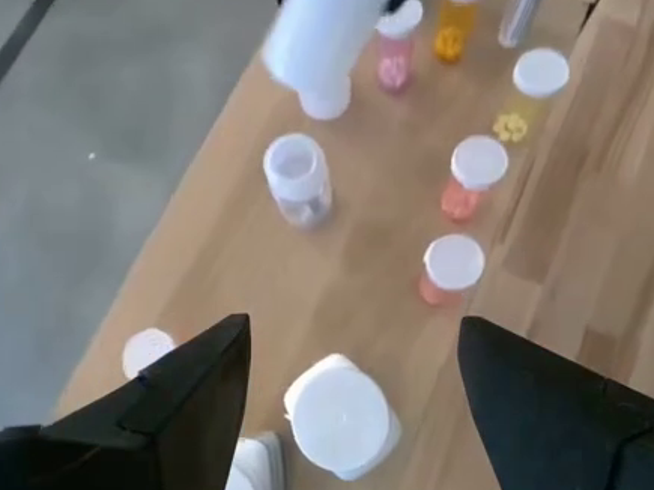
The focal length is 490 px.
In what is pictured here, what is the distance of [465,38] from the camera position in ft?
1.04

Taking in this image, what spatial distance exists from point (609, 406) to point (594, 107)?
0.49 m

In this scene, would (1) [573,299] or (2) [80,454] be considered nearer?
(2) [80,454]

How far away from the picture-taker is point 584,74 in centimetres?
48.6

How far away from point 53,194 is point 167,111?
16.44 inches

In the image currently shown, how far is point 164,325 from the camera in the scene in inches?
11.41

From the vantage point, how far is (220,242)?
0.30 m

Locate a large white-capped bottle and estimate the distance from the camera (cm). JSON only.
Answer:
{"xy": [340, 421], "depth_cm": 19.0}

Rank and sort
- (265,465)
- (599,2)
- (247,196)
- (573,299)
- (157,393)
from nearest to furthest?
(157,393)
(265,465)
(247,196)
(573,299)
(599,2)

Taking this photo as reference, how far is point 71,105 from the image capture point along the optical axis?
1514 mm

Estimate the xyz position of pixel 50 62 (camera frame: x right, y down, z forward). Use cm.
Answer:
(-90.0, -59.3, 157.0)

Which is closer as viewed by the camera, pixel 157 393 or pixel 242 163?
pixel 157 393

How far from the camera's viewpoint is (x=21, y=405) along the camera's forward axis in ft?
4.12

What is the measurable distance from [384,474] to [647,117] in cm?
42.2

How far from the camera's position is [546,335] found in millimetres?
416

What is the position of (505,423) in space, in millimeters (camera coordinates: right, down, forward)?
(32, 31, 85)

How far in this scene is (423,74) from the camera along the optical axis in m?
0.32

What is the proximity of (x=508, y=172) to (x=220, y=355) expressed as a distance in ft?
0.86
